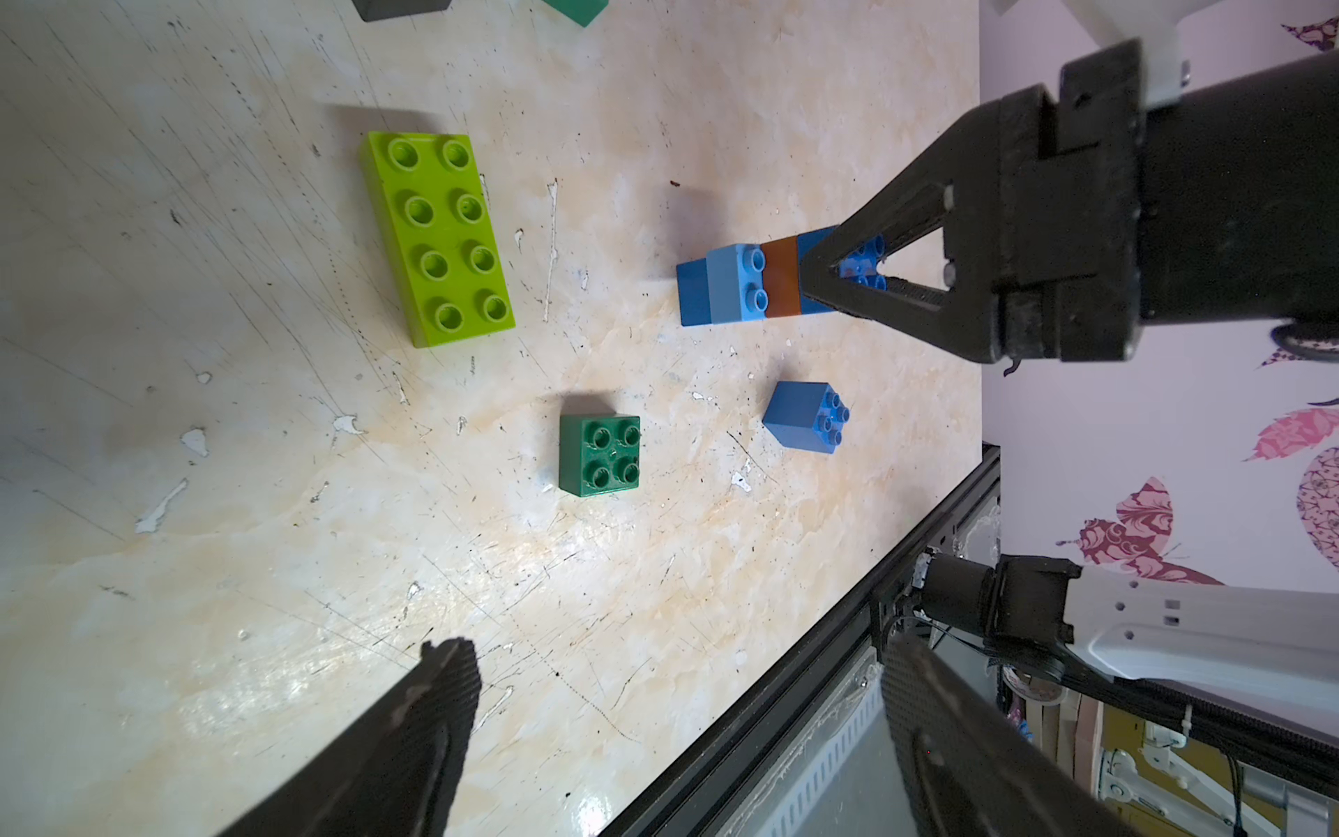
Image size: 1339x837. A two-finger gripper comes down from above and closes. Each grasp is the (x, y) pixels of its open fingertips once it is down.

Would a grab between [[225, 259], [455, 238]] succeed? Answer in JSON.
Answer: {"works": false, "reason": "finger_hits_object"}

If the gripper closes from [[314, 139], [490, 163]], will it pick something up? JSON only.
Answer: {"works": true}

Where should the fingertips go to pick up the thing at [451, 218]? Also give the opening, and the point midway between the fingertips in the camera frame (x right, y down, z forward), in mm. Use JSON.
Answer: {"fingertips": [[349, 256], [508, 241]], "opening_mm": 54, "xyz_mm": [-86, -52, 168]}

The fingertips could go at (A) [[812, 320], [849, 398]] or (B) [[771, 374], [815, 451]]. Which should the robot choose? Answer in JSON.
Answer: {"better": "B", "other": "misses"}

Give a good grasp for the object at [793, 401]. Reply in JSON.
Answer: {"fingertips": [[782, 458], [801, 371]]}

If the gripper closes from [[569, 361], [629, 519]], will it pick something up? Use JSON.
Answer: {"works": true}

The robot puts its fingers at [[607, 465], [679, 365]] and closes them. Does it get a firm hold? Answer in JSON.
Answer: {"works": false, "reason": "finger_hits_object"}

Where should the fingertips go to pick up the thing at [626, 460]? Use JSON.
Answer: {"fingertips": [[572, 517], [617, 392]]}

